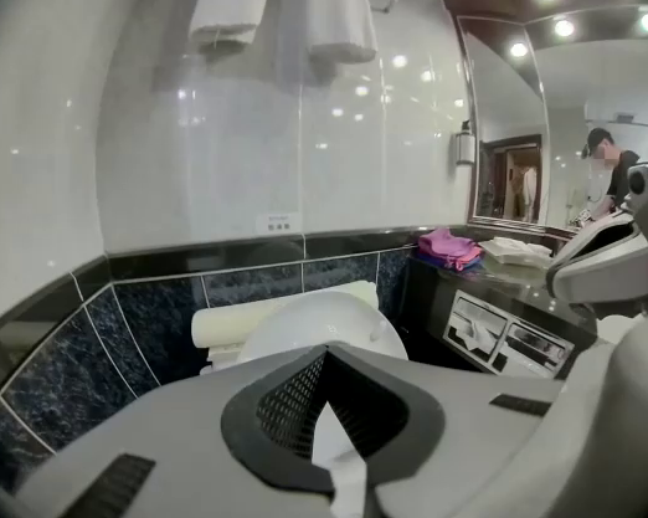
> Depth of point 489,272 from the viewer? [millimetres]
432
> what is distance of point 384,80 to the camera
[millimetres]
380
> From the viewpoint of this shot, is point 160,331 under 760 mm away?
Yes
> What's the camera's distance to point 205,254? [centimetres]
36.3
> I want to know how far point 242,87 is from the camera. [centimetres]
28.3
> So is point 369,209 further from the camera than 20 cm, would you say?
Yes
